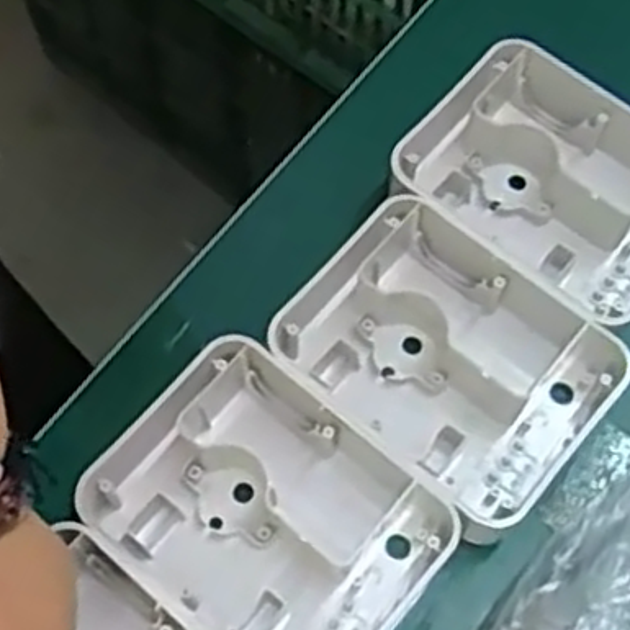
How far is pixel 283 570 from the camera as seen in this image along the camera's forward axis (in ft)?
1.438

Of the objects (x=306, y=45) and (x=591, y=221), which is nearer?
(x=591, y=221)

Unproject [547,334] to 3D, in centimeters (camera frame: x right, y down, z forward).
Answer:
(10.2, 0.8, 47.0)

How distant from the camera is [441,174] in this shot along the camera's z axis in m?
0.505

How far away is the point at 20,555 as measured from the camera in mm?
350

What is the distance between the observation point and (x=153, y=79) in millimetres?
1237

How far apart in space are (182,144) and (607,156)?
900 millimetres

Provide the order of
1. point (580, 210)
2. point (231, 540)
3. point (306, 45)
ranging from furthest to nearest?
point (306, 45) > point (580, 210) > point (231, 540)

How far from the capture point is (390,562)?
0.442 m

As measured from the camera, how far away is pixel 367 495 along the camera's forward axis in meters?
0.445

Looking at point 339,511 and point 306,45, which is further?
point 306,45

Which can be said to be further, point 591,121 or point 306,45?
point 306,45

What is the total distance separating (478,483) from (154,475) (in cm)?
13.6

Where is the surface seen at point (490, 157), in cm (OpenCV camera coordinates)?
(8.3, -7.4, 50.4)

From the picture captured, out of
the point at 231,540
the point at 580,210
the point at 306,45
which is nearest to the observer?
the point at 231,540

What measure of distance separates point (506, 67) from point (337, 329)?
14.7cm

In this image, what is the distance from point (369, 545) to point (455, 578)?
0.039 m

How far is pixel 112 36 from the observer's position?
124.3 cm

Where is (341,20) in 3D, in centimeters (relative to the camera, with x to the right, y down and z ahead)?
(2.1, -23.7, 85.4)

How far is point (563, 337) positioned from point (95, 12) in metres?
0.916

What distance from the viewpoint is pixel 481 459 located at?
455 millimetres

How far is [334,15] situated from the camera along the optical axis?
851mm

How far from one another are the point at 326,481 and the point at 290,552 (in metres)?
0.033
